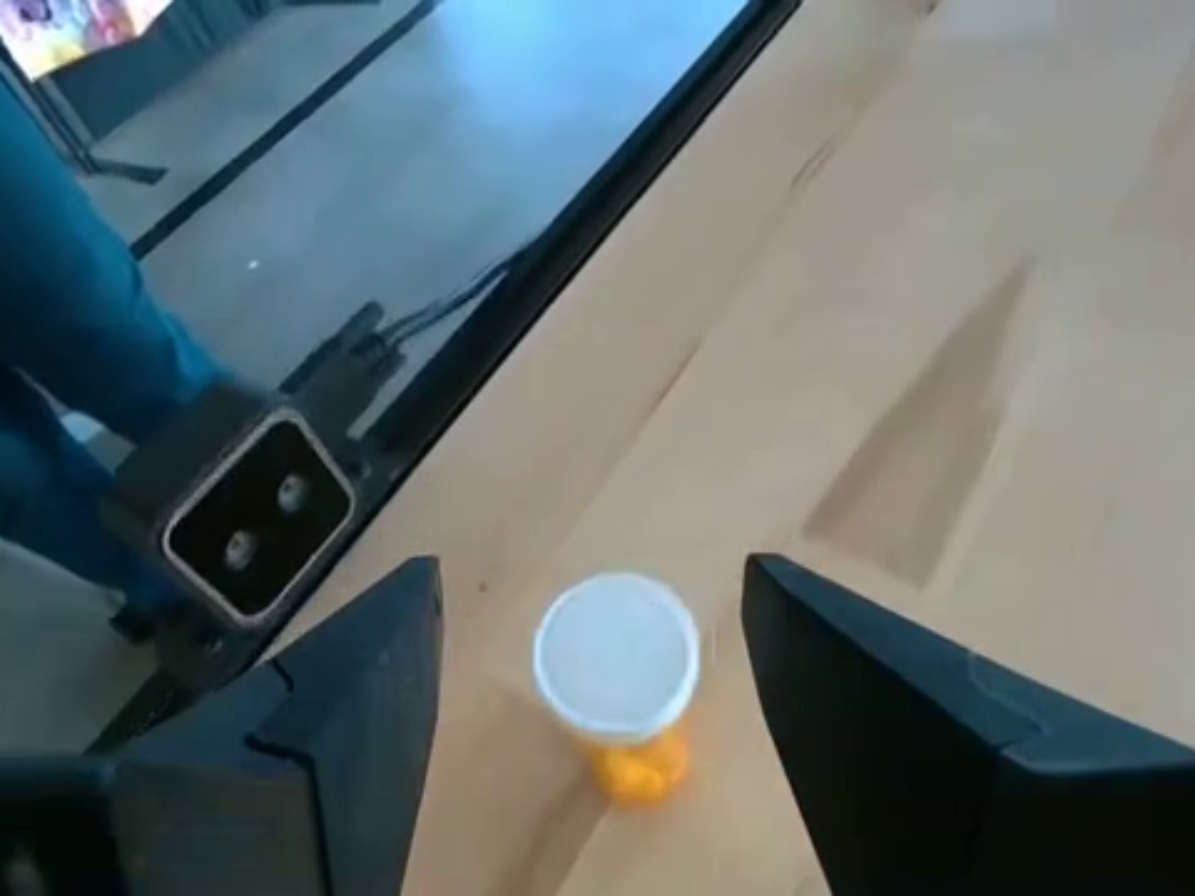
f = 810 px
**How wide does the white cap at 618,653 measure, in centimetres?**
~2.6 centimetres

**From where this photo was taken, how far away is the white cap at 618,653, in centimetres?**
~13.0 centimetres

